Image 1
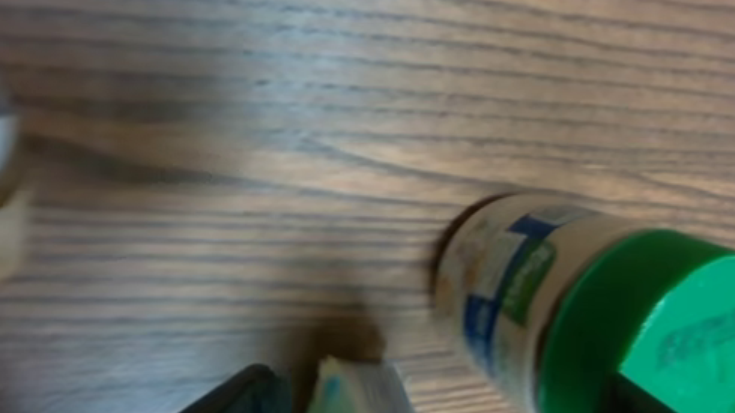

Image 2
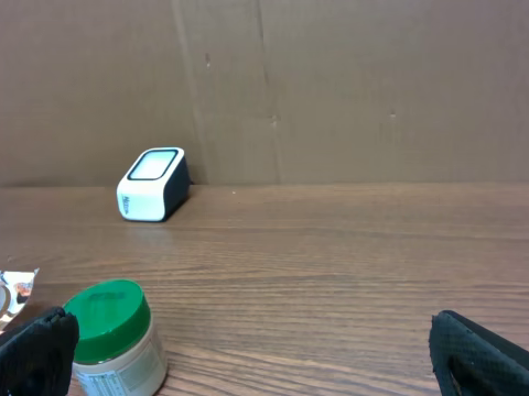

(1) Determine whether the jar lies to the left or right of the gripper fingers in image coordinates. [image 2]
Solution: left
